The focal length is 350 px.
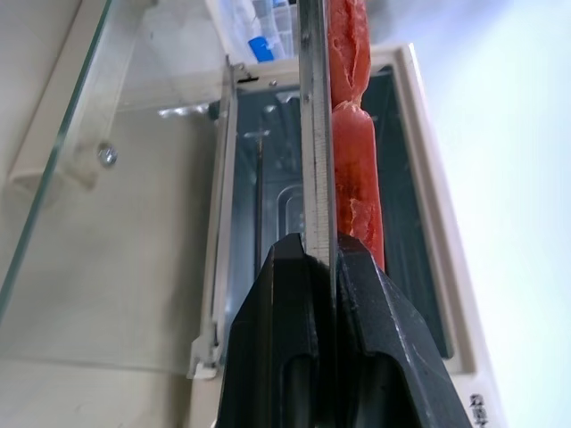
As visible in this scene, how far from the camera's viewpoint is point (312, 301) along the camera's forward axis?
6.8 centimetres

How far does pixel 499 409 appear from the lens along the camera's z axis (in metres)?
0.19

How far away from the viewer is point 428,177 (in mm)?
248

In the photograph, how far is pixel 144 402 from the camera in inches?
8.51

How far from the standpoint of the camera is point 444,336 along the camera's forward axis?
21.4 centimetres

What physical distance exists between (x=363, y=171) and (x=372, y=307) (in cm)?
5.2

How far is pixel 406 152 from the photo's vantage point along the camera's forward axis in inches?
10.53

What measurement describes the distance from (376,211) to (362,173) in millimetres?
12

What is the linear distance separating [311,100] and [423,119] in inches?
8.61

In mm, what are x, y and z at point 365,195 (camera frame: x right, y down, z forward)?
(25, -5, 103)

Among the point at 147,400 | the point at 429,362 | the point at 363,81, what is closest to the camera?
the point at 429,362

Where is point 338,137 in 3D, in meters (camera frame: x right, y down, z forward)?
(0.017, -0.022, 0.102)

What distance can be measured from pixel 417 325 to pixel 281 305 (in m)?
0.02

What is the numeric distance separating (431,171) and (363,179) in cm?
16.6

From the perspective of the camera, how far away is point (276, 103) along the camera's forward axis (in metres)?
0.35

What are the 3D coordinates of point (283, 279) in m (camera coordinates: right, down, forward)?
(0.000, 0.012, 0.066)

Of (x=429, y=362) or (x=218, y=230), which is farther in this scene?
(x=218, y=230)

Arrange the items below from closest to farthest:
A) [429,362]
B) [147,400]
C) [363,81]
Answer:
1. [429,362]
2. [363,81]
3. [147,400]

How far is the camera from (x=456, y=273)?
0.22 meters

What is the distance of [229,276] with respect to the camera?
0.24 m

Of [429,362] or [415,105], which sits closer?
[429,362]

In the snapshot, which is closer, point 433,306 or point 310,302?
point 310,302
